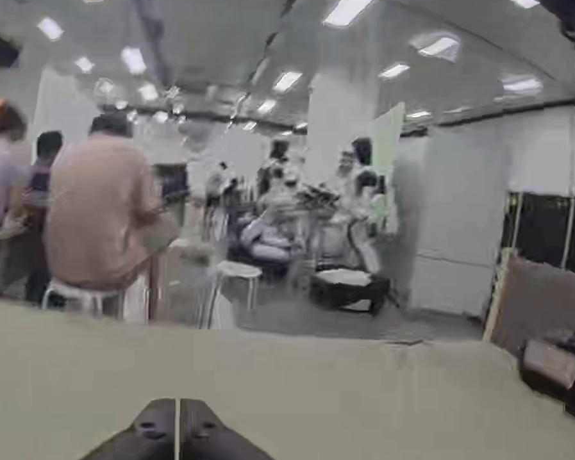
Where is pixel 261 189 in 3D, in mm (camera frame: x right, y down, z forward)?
(-267, -437, 3931)

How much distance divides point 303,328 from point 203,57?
21.353ft

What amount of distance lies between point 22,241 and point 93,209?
1.783ft

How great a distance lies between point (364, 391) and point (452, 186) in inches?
115.66

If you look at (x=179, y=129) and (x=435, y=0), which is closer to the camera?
(x=435, y=0)

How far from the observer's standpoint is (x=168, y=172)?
7.227 meters

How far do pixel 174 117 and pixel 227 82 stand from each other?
1392mm

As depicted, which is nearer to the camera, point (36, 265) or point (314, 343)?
point (314, 343)

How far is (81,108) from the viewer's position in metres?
5.940

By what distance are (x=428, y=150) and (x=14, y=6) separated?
728.5cm

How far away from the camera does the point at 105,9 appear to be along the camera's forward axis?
5.382 m

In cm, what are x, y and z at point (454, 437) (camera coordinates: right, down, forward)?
(38.3, 41.6, 66.0)

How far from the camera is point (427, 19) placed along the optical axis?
6.272 meters

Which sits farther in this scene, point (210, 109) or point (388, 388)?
point (210, 109)

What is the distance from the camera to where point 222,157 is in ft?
24.769

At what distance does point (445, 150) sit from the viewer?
3255 millimetres

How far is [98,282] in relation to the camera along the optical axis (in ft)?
3.993

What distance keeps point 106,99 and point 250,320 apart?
6.076 m

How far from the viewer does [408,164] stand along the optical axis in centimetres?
369.0

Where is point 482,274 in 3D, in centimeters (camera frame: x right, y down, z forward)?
(199.6, 40.6, 343.3)

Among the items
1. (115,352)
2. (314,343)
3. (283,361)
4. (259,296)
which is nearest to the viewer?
(115,352)

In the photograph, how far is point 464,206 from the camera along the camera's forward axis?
10.928 feet

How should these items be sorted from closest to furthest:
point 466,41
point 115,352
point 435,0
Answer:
point 115,352, point 435,0, point 466,41
